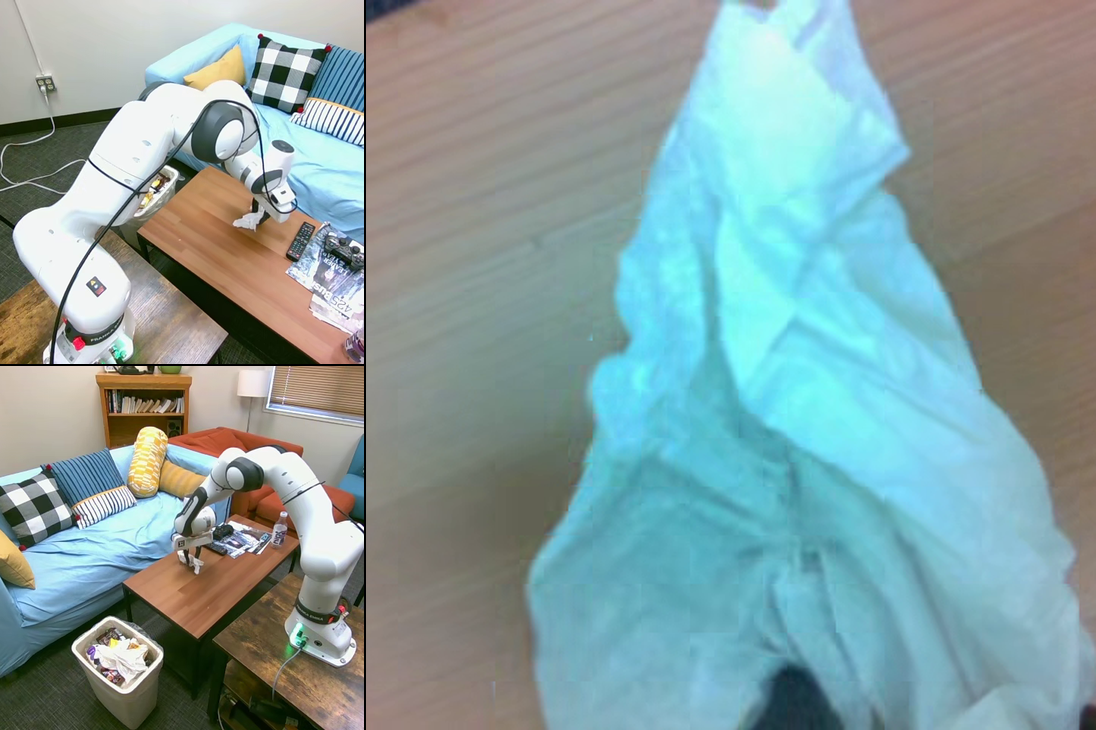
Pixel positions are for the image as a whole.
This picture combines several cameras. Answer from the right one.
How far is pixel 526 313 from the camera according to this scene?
5.79 inches

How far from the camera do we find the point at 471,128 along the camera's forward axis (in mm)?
147

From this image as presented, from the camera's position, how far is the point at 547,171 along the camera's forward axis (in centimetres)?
14.7

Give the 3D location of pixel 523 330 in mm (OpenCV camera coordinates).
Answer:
(-34, -6, 147)

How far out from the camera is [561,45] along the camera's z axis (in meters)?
0.15

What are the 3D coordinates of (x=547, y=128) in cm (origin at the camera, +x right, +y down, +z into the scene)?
(-3.0, -3.8, 14.7)

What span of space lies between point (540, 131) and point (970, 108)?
0.228 ft

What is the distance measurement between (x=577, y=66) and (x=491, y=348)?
4.8cm

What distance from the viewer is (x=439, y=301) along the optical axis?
0.15 meters

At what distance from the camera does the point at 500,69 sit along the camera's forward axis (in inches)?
5.78

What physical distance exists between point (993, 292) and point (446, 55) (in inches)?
3.78

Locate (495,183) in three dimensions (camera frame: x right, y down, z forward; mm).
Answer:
(-38, -29, 147)

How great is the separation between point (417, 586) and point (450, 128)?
7.4 cm

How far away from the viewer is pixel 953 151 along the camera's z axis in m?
0.15

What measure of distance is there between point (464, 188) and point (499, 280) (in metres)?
0.02

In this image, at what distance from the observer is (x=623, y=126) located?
5.80 inches

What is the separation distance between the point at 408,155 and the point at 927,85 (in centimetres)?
8.4

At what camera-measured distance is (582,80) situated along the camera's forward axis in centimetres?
14.7
